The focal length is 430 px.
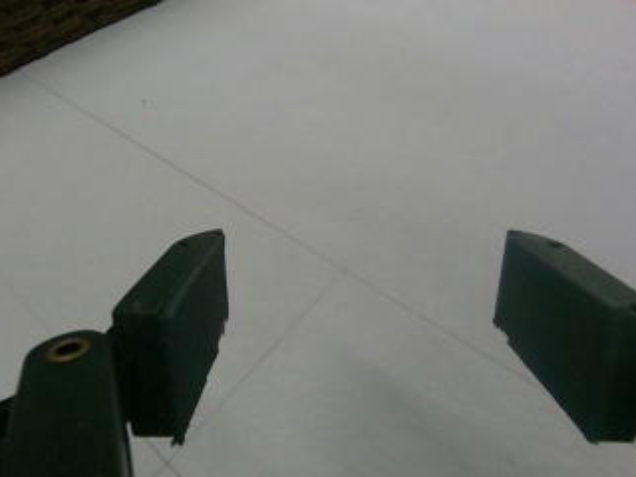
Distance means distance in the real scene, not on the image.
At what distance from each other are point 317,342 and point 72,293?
0.11m

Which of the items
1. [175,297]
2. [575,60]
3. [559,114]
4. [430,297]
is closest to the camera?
[175,297]

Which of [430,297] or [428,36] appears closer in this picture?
[430,297]

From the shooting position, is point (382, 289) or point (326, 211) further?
point (326, 211)

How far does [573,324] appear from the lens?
75mm

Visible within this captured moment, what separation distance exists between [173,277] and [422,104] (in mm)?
204

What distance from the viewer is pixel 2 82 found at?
293 mm

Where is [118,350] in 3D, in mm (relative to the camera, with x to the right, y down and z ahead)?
(-32, 18, 69)

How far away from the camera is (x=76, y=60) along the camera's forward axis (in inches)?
12.03

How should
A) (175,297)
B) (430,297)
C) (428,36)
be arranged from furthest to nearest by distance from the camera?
(428,36)
(430,297)
(175,297)

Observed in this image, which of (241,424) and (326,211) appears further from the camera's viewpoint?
(326,211)

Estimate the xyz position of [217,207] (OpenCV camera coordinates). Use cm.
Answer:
(-4.7, -1.5, 20.5)

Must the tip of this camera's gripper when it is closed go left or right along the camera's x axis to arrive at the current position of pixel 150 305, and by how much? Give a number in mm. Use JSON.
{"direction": "left", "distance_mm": 37}

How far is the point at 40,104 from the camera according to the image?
0.27m

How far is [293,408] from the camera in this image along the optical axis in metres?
0.14

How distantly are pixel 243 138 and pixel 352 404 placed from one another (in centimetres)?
15.3

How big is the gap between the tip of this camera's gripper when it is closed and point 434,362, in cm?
6.2

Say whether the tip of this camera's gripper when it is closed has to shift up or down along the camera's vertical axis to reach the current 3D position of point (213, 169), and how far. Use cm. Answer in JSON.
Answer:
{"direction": "up", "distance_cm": 4.2}

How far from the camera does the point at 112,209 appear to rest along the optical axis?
0.21m

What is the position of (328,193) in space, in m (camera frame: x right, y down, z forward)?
(0.005, -0.021, 0.205)

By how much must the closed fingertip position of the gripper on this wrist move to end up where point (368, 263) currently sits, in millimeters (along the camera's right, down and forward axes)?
(11, 4, 67)

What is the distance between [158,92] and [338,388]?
21.8 centimetres

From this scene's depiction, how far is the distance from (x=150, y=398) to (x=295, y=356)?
0.09m

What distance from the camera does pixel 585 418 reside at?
73 mm

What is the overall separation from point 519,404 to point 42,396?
136 millimetres

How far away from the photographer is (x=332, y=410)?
5.64 inches

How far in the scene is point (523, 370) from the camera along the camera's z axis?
14.6 centimetres
